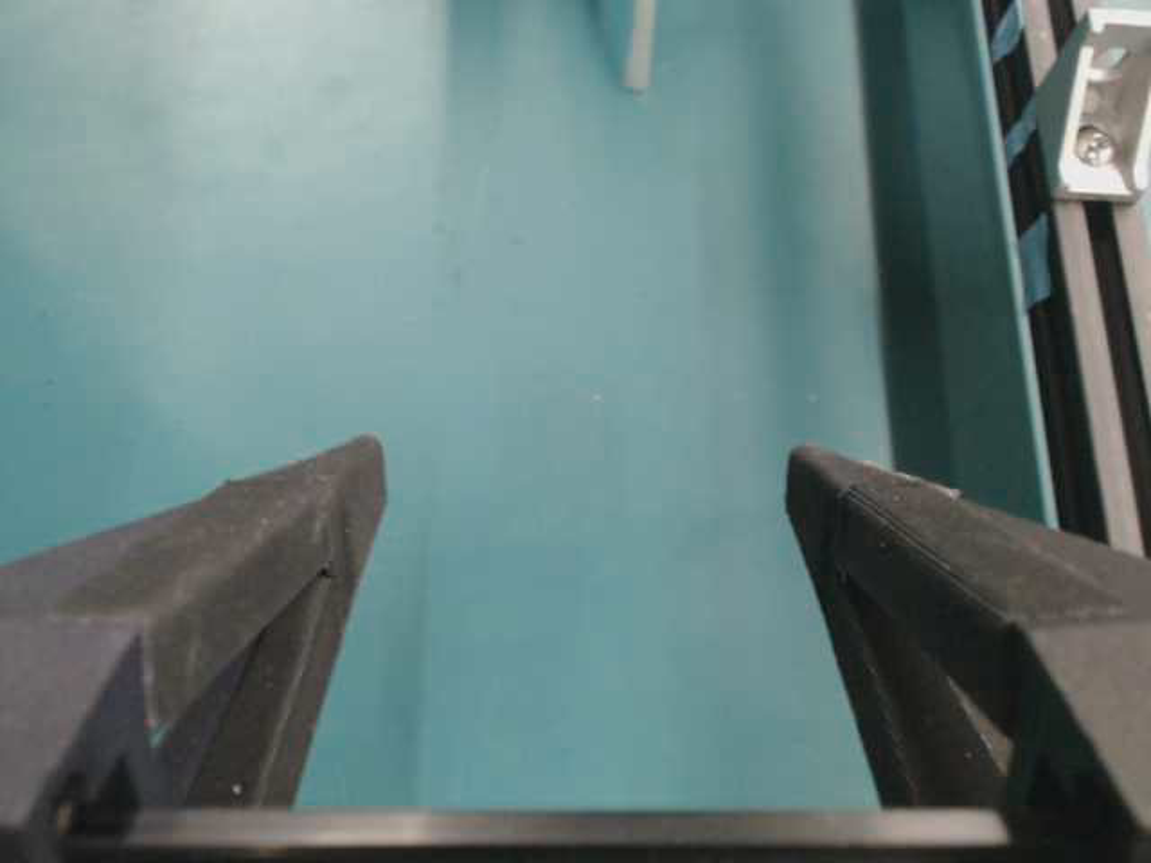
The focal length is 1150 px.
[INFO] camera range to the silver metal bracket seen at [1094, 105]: 248 mm
